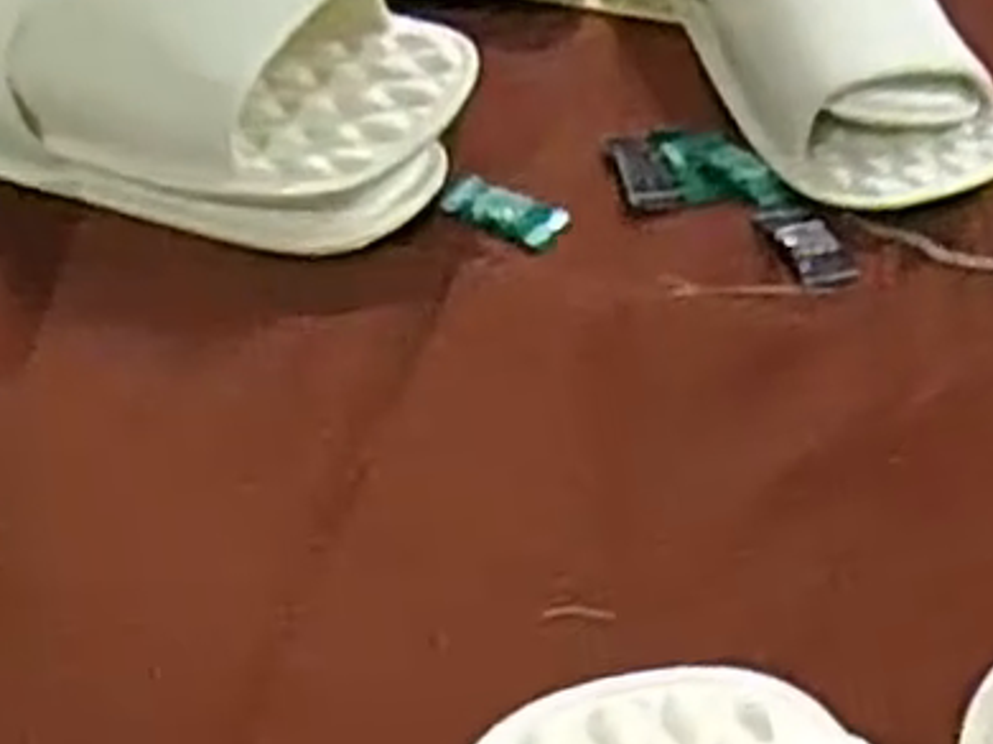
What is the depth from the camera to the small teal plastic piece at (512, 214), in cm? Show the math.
Edge pixels: (447, 186), (561, 235)
Physical span across the view ≈ 4.4 cm
Apparent span = √((561 − 447)² + (235 − 186)²) = 124 px
Focal length ≈ 1660 px
Distance from the camera = focal length × physical span / apparent span = 1660 × 4.4 / 124 = 58.9 cm
